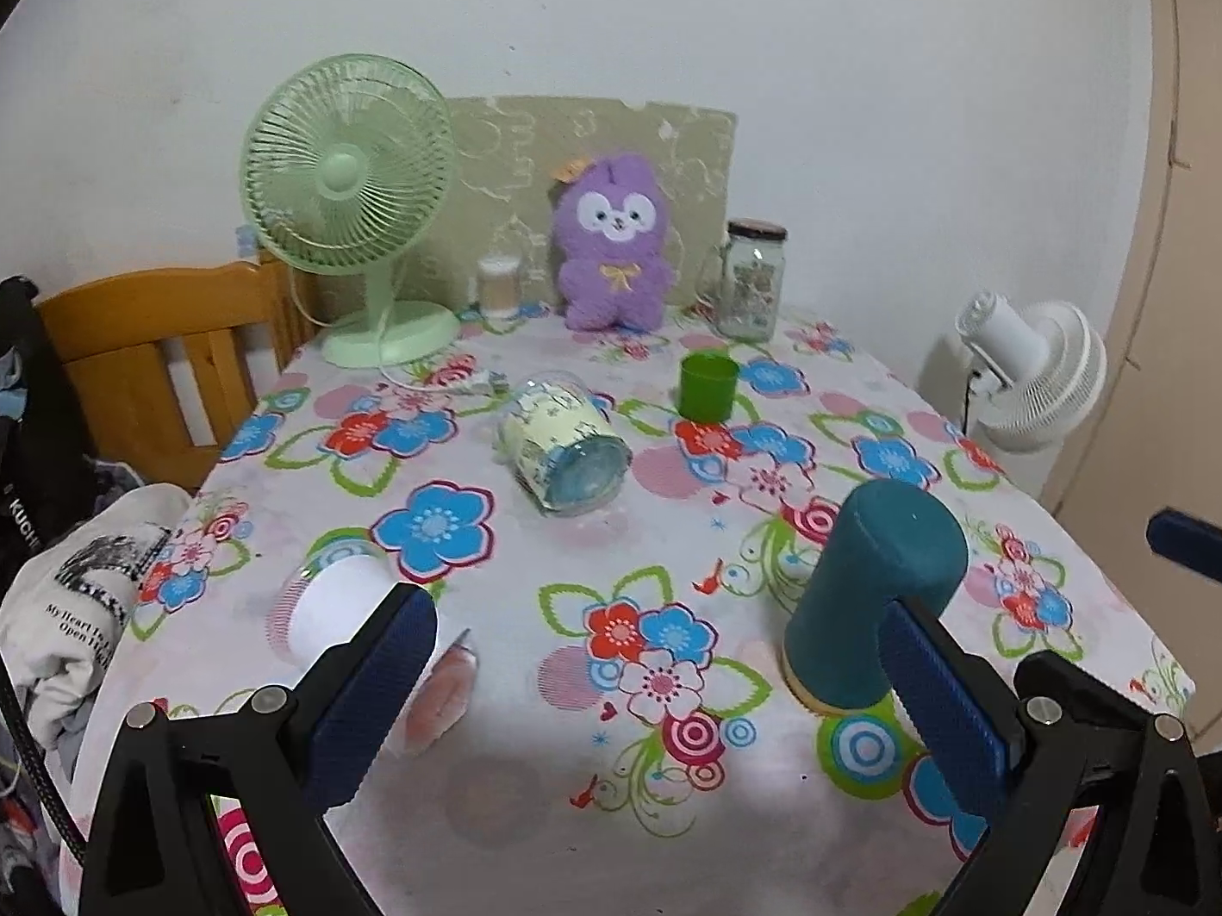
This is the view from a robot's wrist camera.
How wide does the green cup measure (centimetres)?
About 4.9 centimetres.
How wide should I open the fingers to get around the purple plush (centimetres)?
Best guess: 12.4 centimetres.
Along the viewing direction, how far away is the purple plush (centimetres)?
I'd say 58.9 centimetres.
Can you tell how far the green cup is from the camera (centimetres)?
I'd say 48.1 centimetres.
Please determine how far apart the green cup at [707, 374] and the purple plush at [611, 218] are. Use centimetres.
It comes to 24.9 centimetres.
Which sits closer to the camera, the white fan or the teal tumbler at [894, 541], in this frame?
Closer: the teal tumbler
